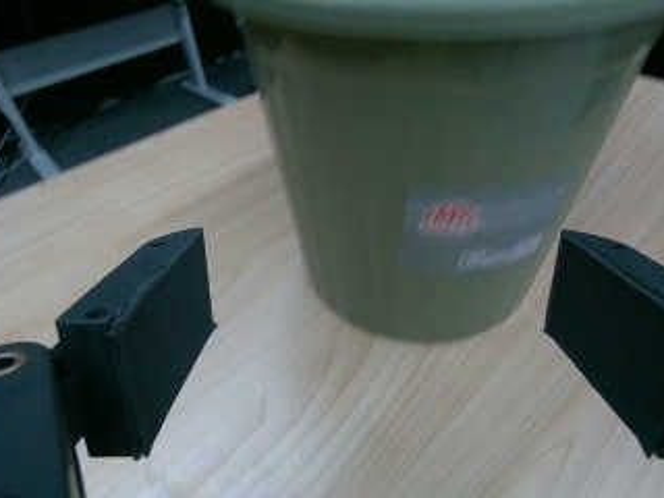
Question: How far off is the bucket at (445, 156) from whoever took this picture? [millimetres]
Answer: 175 mm

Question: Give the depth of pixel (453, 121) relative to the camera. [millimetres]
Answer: 164 mm

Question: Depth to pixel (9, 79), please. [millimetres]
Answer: 1587 mm

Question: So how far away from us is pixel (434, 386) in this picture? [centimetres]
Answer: 25.5 cm

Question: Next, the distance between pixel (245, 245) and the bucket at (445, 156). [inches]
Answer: 8.4 in

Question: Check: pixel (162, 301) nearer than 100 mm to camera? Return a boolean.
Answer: true

